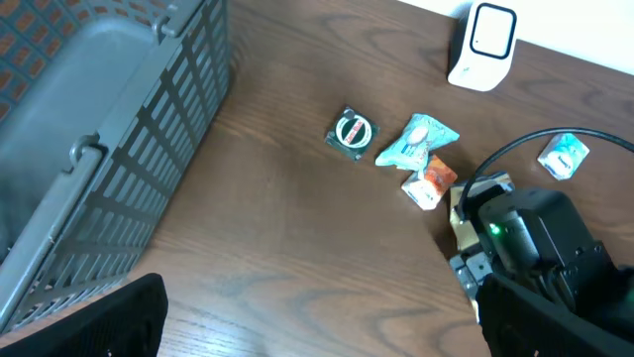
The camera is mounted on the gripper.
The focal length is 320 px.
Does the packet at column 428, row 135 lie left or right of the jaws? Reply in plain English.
To line up with the packet at column 428, row 135, the gripper must shift right.
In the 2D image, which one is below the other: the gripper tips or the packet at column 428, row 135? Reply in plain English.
In the 2D image, the gripper tips are below the packet at column 428, row 135.
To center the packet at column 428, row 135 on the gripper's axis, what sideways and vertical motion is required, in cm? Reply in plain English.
To center the packet at column 428, row 135 on the tool axis, the gripper moves 16.8 centimeters to the right and 8.5 centimeters down.
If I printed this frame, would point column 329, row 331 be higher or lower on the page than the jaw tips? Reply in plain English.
Point column 329, row 331 is lower in the frame.
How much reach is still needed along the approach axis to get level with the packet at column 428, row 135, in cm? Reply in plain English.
Only counting the approach direction, the packet at column 428, row 135 is forward of the fingertip plane by 40.3 centimeters.
